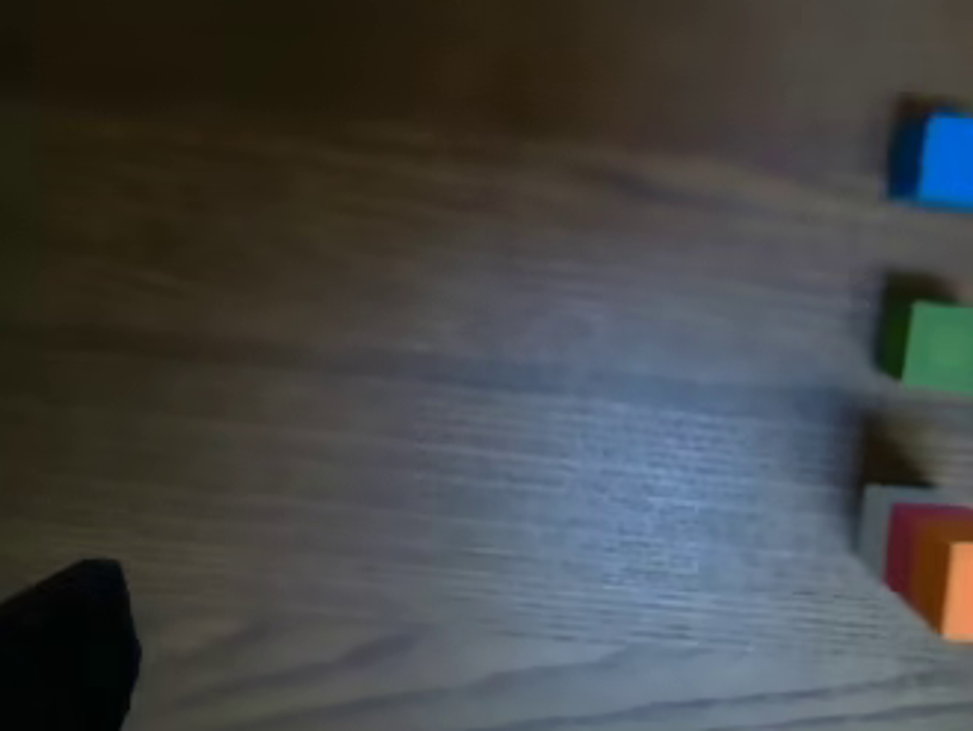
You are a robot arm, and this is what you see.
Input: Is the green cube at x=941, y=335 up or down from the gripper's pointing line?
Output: down
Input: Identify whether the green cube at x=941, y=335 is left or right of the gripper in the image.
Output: right
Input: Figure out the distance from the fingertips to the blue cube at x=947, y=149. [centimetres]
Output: 23.8
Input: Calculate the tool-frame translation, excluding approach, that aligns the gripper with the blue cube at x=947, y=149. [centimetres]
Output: right: 9.8, down: 2.2
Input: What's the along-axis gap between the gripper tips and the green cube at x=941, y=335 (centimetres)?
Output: 18.8
